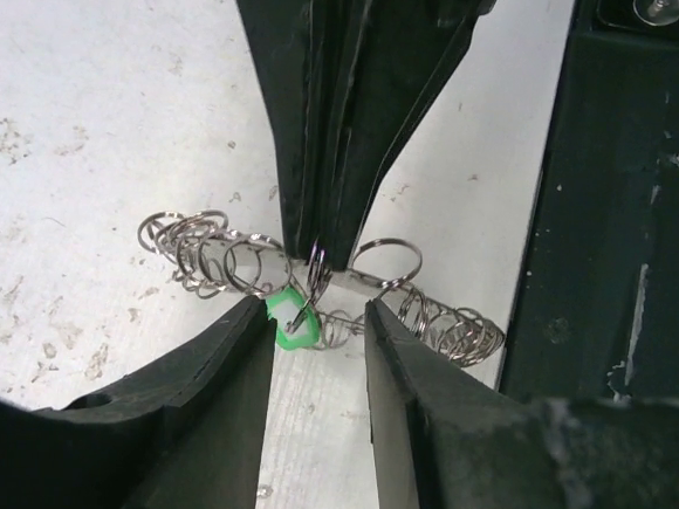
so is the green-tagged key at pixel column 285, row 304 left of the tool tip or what Yes
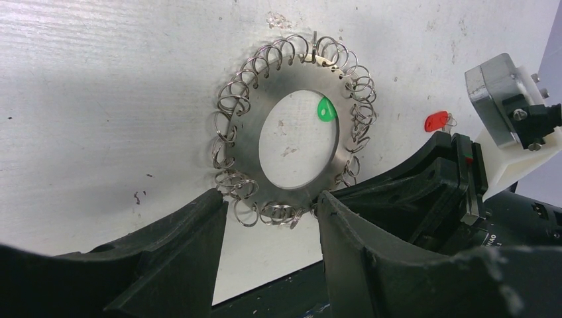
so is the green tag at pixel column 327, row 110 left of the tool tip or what No
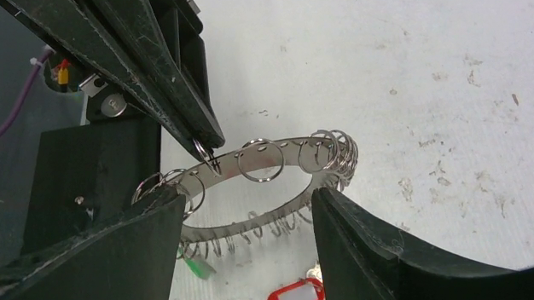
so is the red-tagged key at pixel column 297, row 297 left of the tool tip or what No
